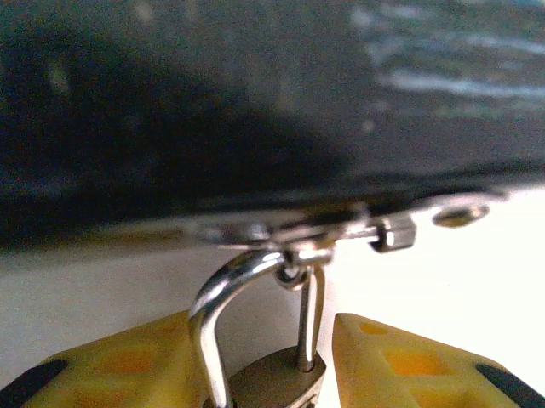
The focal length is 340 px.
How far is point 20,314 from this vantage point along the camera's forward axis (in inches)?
3.18

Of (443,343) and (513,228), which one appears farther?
(513,228)

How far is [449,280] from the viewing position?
5.21 inches

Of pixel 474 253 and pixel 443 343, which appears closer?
pixel 443 343

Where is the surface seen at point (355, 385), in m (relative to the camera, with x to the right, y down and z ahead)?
(0.019, 0.039, 0.073)

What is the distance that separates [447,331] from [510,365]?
0.037 metres

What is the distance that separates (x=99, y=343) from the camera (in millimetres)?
70

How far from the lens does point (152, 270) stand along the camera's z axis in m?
0.093

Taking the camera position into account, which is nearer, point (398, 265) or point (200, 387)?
point (200, 387)

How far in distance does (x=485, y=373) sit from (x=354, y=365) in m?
0.025

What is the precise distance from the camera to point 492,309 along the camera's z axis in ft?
0.453

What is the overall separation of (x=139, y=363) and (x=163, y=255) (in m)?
0.031

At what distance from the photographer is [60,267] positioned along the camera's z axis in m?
0.085

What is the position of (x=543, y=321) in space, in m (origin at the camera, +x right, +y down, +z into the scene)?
(0.124, 0.051, 0.148)

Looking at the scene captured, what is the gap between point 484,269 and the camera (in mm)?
141

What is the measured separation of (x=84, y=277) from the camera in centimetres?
8.7

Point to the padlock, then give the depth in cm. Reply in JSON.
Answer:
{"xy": [277, 381], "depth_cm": 9.0}

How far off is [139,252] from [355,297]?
7.2cm
